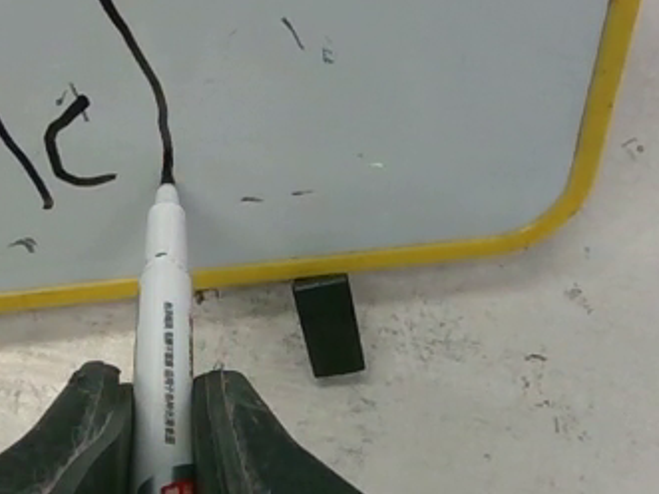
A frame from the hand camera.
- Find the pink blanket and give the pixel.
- can't see any pink blanket
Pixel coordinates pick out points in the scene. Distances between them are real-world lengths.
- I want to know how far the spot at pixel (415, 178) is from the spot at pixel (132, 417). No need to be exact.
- 91 mm
